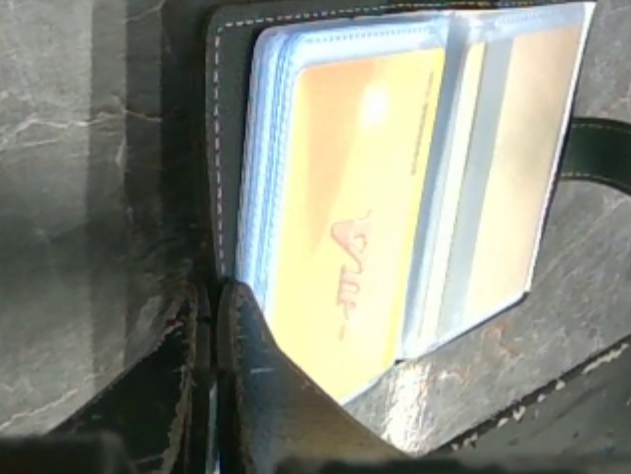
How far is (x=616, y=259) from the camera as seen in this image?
337 millimetres

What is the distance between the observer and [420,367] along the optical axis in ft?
0.81

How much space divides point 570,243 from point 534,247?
5.0 cm

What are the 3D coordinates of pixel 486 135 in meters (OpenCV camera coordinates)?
(0.043, -0.027, 0.207)

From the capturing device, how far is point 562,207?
0.28 meters

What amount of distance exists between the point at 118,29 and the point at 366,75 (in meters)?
0.06

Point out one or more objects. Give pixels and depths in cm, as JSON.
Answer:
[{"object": "holder", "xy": [454, 203], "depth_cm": 20.8}]

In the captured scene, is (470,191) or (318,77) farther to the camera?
(470,191)

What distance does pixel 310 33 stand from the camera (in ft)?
0.49

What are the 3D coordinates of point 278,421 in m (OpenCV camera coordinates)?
(-0.004, 0.020, 0.085)

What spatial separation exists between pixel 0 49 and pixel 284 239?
6.9 centimetres

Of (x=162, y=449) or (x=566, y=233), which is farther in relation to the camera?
(x=566, y=233)

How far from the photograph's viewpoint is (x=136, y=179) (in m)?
0.14

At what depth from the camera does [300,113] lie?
154mm

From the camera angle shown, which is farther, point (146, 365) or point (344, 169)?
point (344, 169)

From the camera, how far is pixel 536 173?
235 mm

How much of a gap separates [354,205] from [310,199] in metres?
0.01

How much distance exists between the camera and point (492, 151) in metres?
0.21
